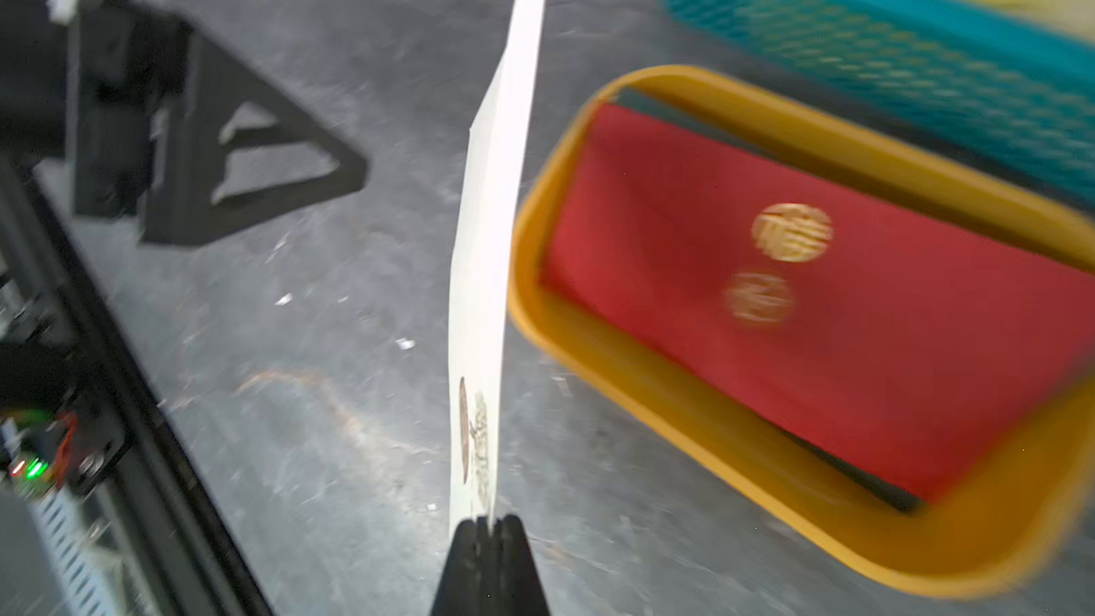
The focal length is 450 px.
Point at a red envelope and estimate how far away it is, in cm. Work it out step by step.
Location: (935, 330)
Endpoints: (786, 429), (869, 197)
Span in pixels = √((869 − 786)² + (429 − 197)²) = 246 px
Real span ≈ 11.2 cm
Depth = focal length × real span ÷ span in pixels = 450 × 11.2 ÷ 246 = 20.5 cm
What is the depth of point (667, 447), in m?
0.272
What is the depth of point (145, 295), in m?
0.418
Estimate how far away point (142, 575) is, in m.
0.352
